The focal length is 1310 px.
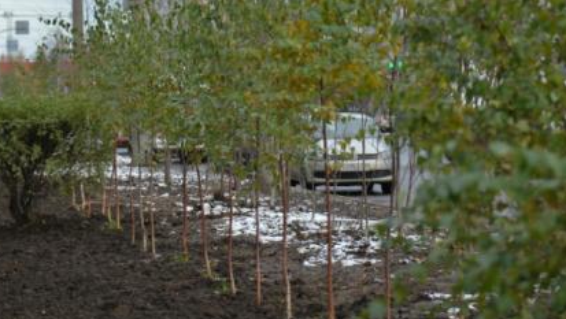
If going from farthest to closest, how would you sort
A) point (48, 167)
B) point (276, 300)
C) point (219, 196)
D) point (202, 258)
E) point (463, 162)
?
point (219, 196) → point (48, 167) → point (202, 258) → point (276, 300) → point (463, 162)

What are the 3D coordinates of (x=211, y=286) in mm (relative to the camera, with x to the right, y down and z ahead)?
(-503, 899, 9219)

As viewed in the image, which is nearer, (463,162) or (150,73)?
(463,162)

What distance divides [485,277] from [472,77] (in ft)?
4.21

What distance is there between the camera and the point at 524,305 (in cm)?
299

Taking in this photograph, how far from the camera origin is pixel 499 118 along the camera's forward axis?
9.89ft

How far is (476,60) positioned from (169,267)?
6.75 m

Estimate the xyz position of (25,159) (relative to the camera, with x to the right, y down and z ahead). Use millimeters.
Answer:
(-2507, 1, 12772)

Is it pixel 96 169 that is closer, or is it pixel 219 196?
pixel 96 169

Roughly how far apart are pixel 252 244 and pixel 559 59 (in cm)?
851

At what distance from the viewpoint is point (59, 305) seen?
8.75m

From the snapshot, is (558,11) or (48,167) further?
(48,167)

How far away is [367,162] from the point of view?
19.5m

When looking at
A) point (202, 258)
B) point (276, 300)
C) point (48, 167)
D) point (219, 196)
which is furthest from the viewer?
point (219, 196)

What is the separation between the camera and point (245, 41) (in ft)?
27.5

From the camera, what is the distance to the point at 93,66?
13.8m

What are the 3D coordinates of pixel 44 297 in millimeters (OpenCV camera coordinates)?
(-1669, 969, 9166)

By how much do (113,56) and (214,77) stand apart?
3.95 metres

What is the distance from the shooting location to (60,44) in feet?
64.9

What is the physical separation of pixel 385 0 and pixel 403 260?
4950 mm

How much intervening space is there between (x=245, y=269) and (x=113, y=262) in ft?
4.50

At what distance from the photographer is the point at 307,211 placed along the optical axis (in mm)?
14848

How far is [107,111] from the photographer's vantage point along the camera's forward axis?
40.8 feet
